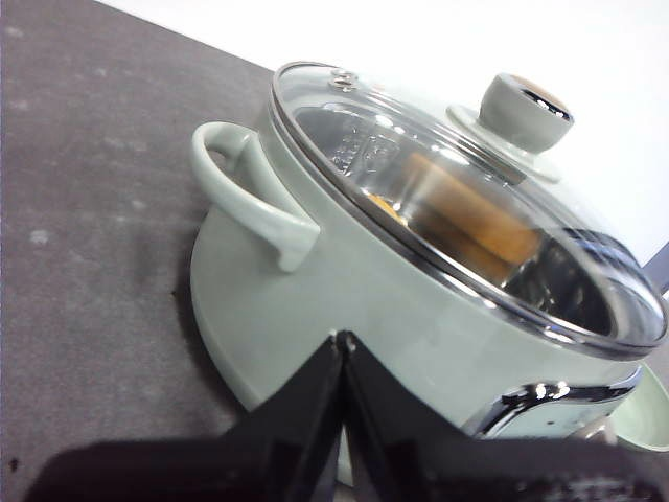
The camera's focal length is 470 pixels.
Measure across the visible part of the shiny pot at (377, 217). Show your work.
Actual size ≈ 26.1 cm
Edges: (197, 238), (638, 264)
Size in the image = √((638 − 197)² + (264 − 238)²) = 442 px
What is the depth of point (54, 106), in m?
0.383
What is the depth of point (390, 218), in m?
0.170
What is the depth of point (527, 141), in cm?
23.6
